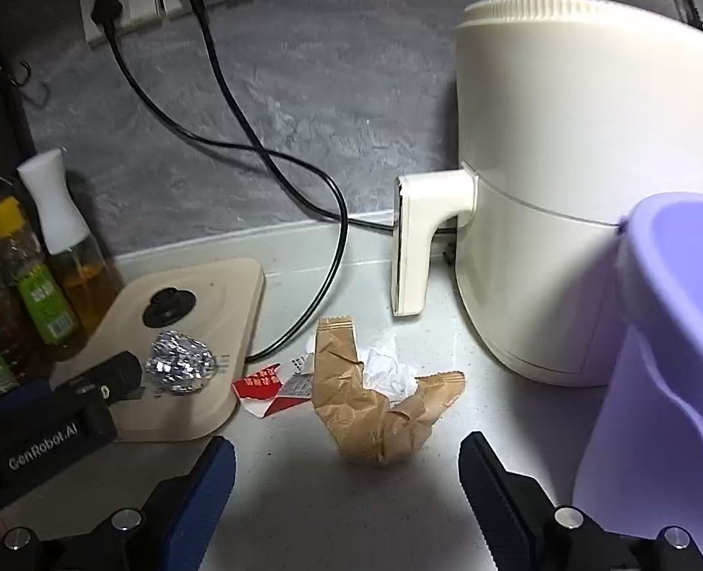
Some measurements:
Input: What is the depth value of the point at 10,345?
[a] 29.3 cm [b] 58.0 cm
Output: a
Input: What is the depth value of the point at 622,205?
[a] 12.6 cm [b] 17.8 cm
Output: b
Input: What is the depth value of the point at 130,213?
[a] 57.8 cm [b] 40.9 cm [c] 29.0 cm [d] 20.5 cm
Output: b
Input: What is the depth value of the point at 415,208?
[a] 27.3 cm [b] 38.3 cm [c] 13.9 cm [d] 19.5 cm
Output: a
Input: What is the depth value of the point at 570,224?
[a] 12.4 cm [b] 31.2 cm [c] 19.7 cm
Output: c
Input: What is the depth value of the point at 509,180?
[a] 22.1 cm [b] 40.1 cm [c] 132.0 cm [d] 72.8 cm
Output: a
